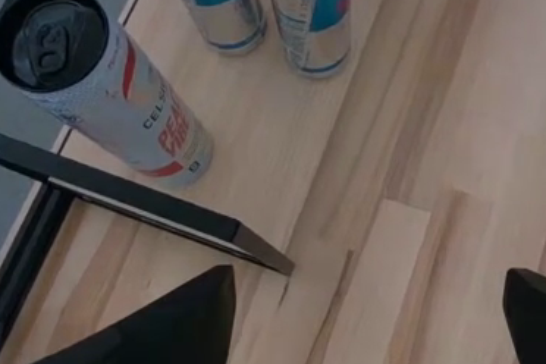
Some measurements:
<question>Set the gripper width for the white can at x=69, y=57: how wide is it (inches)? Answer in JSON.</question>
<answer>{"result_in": 2.0}</answer>
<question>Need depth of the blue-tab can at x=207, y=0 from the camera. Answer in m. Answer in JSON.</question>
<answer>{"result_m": 0.312}</answer>
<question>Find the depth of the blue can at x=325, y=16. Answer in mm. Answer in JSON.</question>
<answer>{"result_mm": 296}</answer>
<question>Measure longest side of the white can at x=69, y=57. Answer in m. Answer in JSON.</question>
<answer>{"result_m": 0.151}</answer>
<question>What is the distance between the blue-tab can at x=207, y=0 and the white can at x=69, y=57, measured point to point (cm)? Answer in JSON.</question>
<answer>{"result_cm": 12.6}</answer>
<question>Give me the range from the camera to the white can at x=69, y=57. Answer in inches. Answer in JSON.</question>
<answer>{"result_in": 8.4}</answer>
